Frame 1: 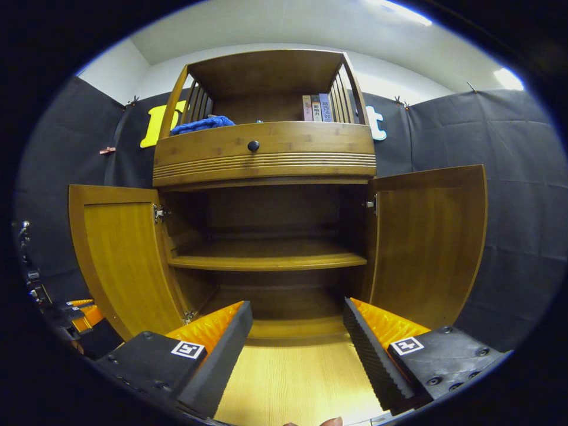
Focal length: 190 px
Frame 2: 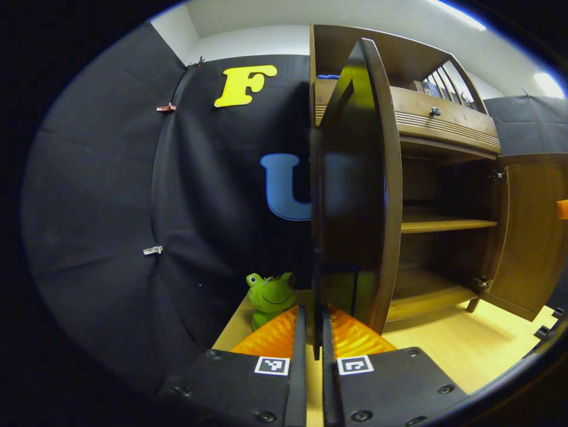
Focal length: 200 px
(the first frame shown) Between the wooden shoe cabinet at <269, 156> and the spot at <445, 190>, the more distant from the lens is the wooden shoe cabinet at <269, 156>.
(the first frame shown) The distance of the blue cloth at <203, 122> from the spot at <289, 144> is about 26 cm.
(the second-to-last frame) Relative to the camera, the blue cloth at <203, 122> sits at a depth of 44 cm.
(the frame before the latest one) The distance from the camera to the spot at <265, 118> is 81 cm.
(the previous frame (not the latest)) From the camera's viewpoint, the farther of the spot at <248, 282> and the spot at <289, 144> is the spot at <248, 282>.
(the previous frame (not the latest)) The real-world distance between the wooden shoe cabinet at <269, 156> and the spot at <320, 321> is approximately 62 cm.
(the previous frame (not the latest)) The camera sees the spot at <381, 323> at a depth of 9 cm.
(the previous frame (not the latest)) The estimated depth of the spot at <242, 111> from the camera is 80 cm.
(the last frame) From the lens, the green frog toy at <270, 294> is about 49 cm away.
